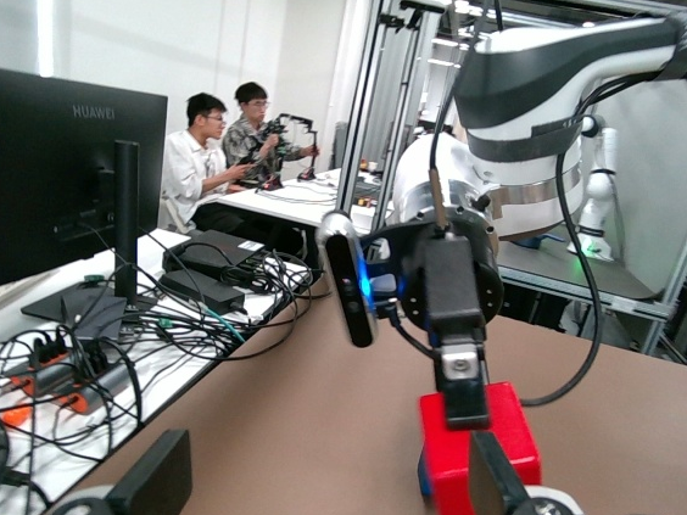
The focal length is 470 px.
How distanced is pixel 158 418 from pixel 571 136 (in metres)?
0.63

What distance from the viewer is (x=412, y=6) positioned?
1100 millimetres

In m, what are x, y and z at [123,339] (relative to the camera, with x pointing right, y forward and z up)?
(-0.390, 0.846, -0.145)

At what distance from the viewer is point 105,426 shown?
0.64 meters

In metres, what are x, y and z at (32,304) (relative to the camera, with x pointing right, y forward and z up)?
(-0.583, 0.899, -0.089)

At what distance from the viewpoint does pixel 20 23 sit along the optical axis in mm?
2304

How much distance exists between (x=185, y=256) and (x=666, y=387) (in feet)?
3.88

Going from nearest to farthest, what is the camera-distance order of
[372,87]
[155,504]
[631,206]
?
[155,504] → [372,87] → [631,206]

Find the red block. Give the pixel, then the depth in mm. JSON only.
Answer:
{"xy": [450, 470], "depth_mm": 294}

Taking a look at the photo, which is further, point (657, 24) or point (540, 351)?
point (540, 351)

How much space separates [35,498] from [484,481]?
0.57 m

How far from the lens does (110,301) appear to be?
0.87 m

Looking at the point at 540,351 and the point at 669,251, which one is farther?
the point at 669,251

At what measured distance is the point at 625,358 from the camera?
118.4 cm

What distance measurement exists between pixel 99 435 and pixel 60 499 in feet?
0.35

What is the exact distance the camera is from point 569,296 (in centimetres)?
183.7

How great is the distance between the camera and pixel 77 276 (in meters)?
1.06

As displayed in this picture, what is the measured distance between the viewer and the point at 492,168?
43.3 centimetres
